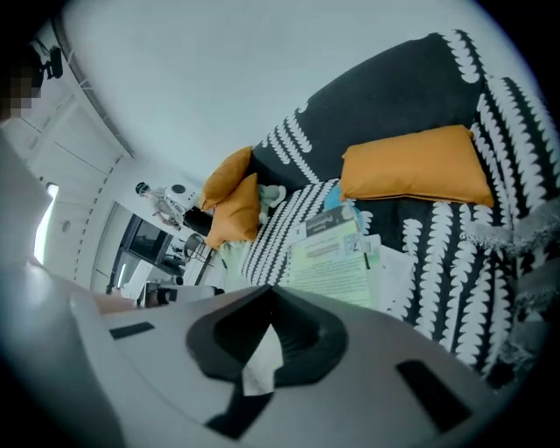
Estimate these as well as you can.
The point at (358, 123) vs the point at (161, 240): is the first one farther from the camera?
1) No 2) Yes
1
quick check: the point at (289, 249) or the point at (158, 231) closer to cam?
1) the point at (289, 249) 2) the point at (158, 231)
1
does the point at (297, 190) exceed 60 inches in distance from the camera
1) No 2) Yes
1
